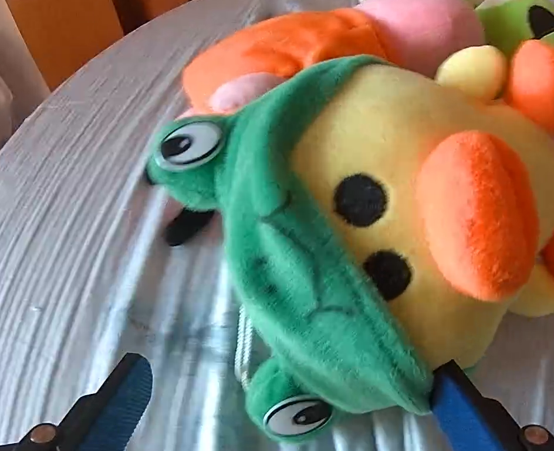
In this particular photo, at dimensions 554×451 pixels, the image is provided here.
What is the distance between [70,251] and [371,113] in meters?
0.19

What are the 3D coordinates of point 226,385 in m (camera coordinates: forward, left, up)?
(0.148, 0.023, -0.071)

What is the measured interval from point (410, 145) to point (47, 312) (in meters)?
0.20

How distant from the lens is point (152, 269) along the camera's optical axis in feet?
0.61

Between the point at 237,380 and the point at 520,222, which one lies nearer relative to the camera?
the point at 520,222

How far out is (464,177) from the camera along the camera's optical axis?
86 mm

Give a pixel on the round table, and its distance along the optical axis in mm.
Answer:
(51, 273), 191 mm

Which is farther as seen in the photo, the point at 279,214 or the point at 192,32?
the point at 192,32

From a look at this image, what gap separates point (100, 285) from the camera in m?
0.18

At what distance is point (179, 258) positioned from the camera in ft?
0.62

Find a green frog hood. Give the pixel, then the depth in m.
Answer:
[286,273], 0.098 m

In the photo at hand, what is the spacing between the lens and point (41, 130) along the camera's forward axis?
285mm

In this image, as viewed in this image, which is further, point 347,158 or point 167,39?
point 167,39

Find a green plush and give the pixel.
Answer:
[521, 19]

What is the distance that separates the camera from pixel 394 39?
172mm

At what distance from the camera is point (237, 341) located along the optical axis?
159 millimetres

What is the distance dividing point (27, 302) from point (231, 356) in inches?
5.41

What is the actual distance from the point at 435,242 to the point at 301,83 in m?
0.06

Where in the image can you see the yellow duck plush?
(427, 213)

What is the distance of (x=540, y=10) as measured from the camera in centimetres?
17.2

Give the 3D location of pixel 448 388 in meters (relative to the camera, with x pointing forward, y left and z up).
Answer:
(0.087, -0.049, -0.046)
